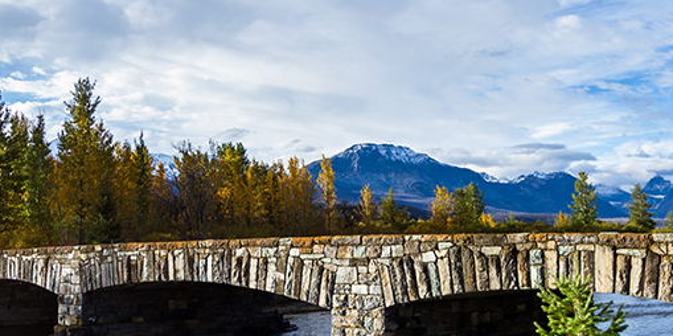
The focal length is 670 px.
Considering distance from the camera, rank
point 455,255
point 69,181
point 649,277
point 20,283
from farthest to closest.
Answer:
point 69,181 → point 20,283 → point 455,255 → point 649,277

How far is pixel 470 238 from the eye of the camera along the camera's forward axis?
13725 millimetres

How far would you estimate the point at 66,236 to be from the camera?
4336 centimetres

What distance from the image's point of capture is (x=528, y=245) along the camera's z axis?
503 inches

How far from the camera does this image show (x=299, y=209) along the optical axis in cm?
5795

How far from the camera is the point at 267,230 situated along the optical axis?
5533 centimetres

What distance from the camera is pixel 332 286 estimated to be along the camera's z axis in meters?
16.1

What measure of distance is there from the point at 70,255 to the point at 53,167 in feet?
66.4

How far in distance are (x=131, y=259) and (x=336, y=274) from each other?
908 centimetres

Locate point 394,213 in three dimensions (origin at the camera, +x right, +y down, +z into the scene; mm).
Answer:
(5871, 4597, 66647)

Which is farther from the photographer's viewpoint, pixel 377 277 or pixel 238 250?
pixel 238 250

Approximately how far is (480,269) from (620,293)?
9.51 feet

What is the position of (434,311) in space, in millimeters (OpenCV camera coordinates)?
(2364, 3460, 15863)

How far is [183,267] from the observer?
20.3 m

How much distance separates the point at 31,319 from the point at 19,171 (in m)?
10.0

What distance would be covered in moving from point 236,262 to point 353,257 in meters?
4.41

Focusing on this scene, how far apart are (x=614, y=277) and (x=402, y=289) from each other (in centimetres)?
481

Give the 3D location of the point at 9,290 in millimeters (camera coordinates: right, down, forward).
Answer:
(-16308, 6216, 35030)

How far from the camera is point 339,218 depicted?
66853 mm

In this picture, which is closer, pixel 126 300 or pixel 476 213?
pixel 126 300

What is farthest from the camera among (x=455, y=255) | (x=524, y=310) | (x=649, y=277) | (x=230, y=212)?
(x=230, y=212)

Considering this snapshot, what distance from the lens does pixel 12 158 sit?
135 feet

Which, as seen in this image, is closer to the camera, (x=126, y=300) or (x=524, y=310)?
(x=524, y=310)
